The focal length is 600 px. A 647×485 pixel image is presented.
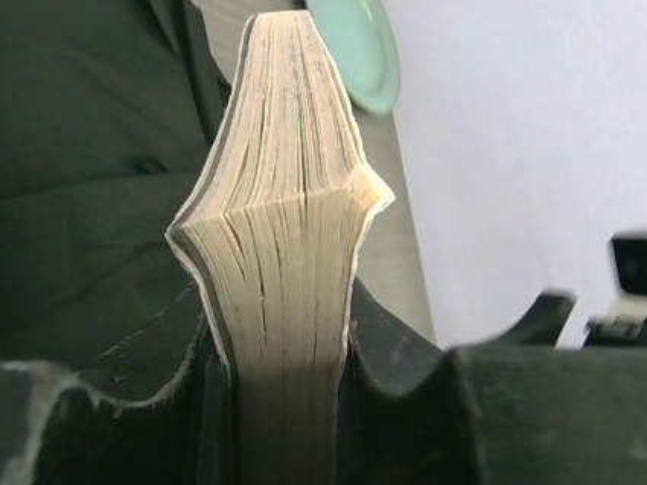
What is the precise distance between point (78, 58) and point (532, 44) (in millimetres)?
623

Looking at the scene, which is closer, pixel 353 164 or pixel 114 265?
pixel 353 164

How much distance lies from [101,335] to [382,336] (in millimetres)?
242

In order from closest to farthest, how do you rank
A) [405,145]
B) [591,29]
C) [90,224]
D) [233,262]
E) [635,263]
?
[233,262], [90,224], [635,263], [591,29], [405,145]

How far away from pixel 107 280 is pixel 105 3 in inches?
6.50

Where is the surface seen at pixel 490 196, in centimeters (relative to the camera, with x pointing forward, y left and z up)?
(79.2, -21.9, 6.1)

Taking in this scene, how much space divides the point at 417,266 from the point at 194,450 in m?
0.733

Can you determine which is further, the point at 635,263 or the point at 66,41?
the point at 635,263

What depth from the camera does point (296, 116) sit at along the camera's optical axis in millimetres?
92

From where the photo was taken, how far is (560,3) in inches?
29.34

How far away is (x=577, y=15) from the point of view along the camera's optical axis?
2.410 ft

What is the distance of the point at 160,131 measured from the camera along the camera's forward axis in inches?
14.00

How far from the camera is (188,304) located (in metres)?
0.109

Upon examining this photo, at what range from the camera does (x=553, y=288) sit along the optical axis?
75.2 cm

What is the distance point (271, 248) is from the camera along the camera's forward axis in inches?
3.31

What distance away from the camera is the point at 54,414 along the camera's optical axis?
3.9 centimetres

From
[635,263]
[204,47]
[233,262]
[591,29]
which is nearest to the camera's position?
[233,262]

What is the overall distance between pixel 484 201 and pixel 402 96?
0.195m

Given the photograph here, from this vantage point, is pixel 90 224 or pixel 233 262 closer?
pixel 233 262

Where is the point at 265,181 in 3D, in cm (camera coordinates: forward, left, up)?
(8.4, 0.8, 0.9)

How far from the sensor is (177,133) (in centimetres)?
36.9

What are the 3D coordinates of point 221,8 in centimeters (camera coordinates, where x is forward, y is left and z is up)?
(54.6, 9.6, 22.2)

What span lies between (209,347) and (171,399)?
0.087ft
